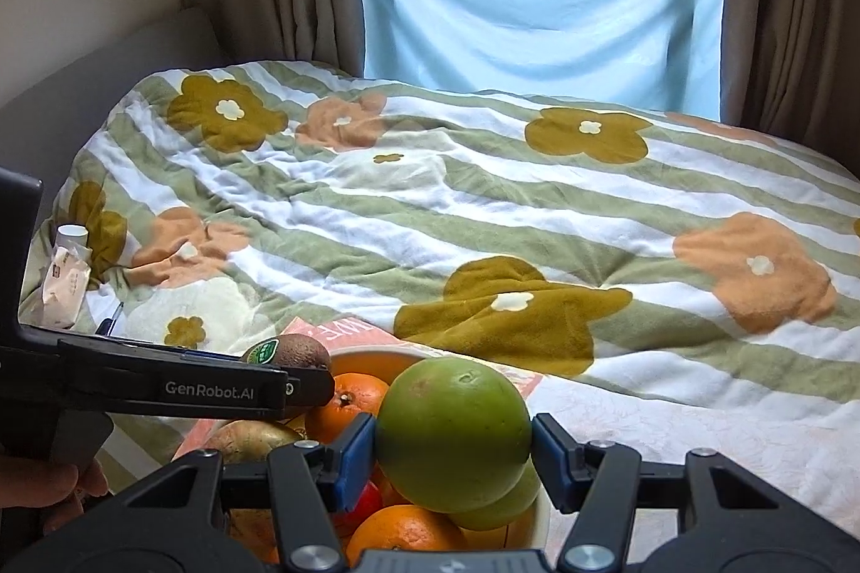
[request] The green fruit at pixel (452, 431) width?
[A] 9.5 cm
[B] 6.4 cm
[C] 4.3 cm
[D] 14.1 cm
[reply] [C] 4.3 cm
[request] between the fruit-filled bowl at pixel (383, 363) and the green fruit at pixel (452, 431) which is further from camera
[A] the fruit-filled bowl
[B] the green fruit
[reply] [A] the fruit-filled bowl
